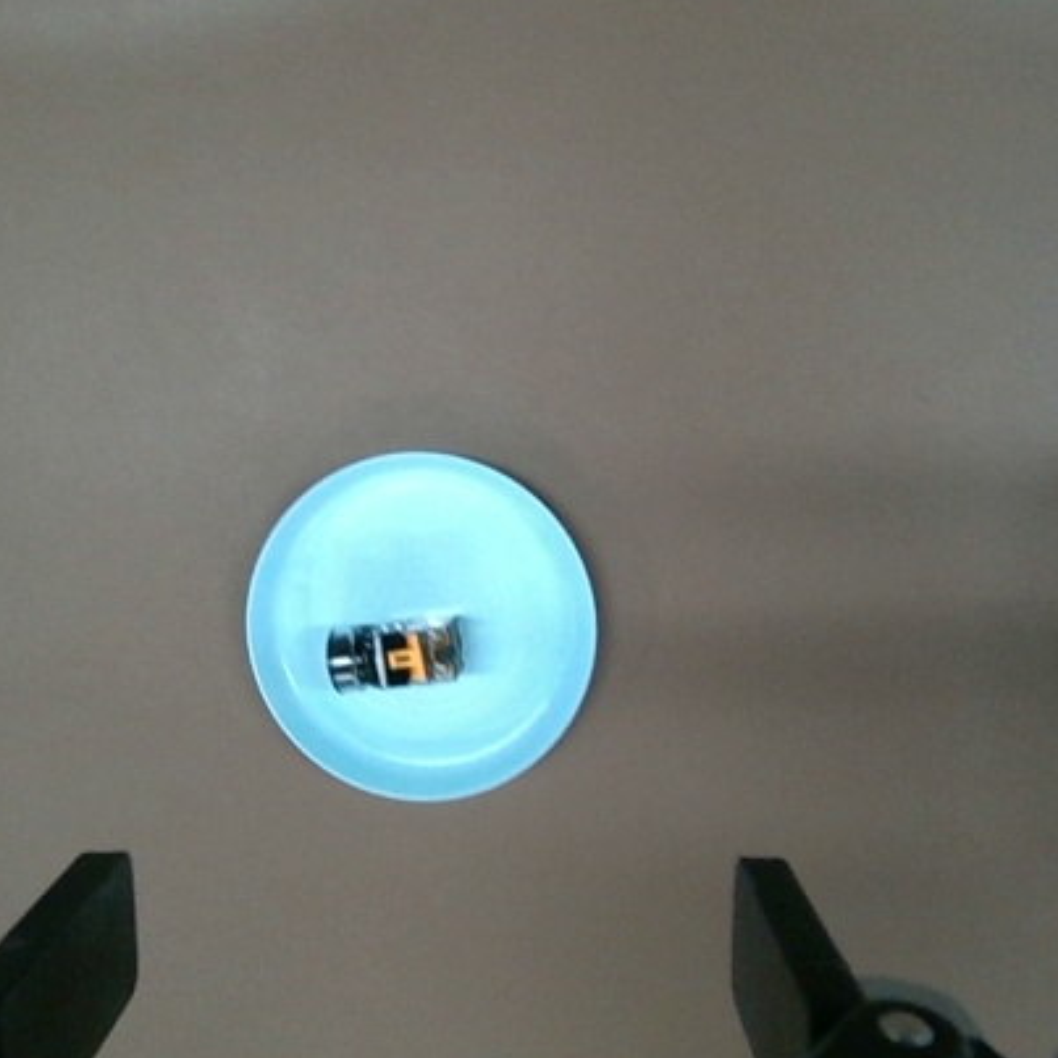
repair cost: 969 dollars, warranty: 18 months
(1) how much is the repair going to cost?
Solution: the repair costs 969 dollars.
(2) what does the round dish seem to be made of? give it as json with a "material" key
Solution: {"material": "probably plastic or glazed ceramic"}
(3) Judging by the image, how wide do you think the plate at (x=518, y=563) is?
Solution: Maybe 19 cm.
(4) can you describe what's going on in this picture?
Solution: a round dish sits on a plain brownish surface, with a small shiny black, orange and clear object lying in it. two dark gripper fingers poke in from the bottom corners. nothing else is lying around.
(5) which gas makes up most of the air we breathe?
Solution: nitrogen makes up most of the air, at about 78 percent.
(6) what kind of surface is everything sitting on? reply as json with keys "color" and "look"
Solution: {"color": "brownish grey", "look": "plain and flat"}
